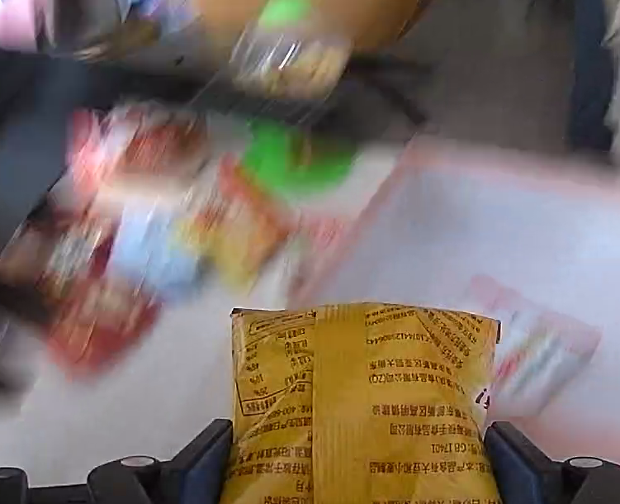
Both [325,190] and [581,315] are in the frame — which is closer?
[581,315]

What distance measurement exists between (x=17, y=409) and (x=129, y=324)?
0.284 ft

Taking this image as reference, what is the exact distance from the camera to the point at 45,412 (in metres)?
0.32

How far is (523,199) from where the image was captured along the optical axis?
1.210ft

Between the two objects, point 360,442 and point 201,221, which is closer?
point 360,442

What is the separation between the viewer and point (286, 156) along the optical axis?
48.0 cm

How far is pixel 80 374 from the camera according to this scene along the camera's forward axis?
341 millimetres

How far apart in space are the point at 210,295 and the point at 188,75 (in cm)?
25.3

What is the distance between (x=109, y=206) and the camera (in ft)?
1.53

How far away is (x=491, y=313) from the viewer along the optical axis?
34.3 cm

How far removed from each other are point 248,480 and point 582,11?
166.3 cm

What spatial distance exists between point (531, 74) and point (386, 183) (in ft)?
6.69

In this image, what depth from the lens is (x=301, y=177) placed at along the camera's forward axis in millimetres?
485

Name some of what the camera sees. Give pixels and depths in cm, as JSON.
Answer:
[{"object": "yellow snack packet", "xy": [362, 457], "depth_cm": 10.6}, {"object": "pink box", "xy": [547, 171], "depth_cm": 35.8}]

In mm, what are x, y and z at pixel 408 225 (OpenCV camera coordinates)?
(65, -17, 404)

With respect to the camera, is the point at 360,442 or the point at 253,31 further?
the point at 253,31

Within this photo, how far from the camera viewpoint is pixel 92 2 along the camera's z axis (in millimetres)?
2539

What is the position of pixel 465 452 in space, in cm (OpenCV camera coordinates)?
(2.8, 3.7, 10.7)
